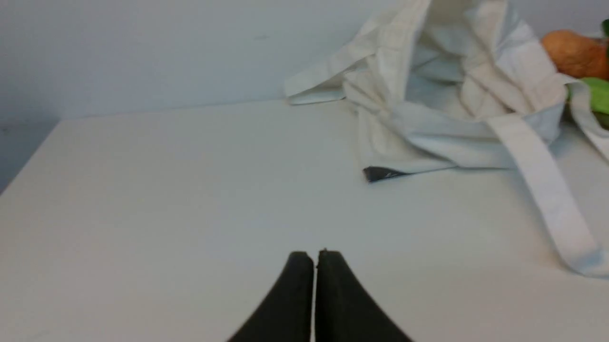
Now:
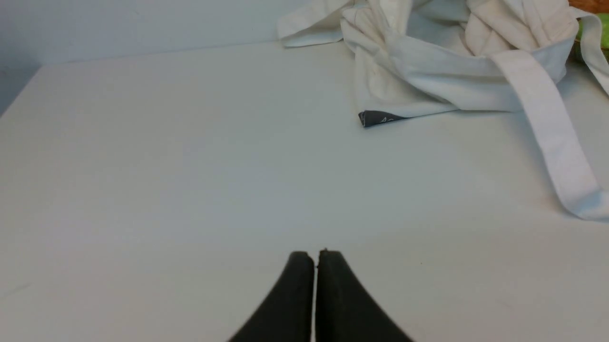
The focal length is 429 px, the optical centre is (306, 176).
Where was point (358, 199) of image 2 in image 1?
[364, 255]
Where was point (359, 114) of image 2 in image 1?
[364, 169]
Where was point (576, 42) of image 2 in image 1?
[567, 105]
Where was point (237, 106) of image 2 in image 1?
[246, 162]
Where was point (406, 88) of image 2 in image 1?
[407, 145]
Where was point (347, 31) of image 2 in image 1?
[350, 92]
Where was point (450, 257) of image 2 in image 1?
[456, 315]
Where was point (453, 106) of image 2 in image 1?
[452, 163]
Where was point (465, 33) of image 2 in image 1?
[462, 93]
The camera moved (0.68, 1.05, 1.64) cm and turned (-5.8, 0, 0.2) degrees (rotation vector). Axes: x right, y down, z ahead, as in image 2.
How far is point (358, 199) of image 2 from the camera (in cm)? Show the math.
Match in image 1: (364, 255)
Lens distortion: small
Without the rotation = (364, 255) rotated by (5.8, 0, -0.2) degrees = (363, 211)
Shift in y = 211 - 199 = 12 px
Pixels from centre = 211 - 176 = 35 px
Depth = (focal length × move down - pixels from centre × move ahead) / shift = (429 × 1.05 - 35 × 1.64) / 12 = (450.45 - 57.4) / 12 = 393.05 / 12 = 32.8 cm
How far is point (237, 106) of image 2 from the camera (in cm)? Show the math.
Match in image 1: (246, 162)
Lens distortion: small
Without the rotation = (246, 162) rotated by (5.8, 0, -0.2) degrees = (245, 118)
Shift in y = 118 - 106 = 12 px
Pixels from centre = 118 - 176 = -58 px
Depth = (focal length × move down - pixels from centre × move ahead) / shift = (429 × 1.05 - (-58) × 1.64) / 12 = (450.45 - (-95.12)) / 12 = 545.57 / 12 = 45.5 cm
